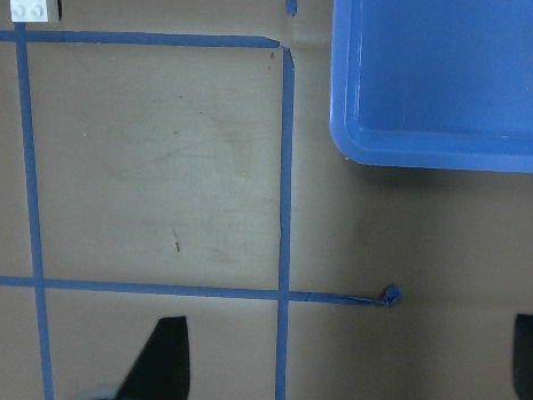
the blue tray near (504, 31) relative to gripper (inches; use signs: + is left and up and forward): [-5.9, 4.3, 12.3]
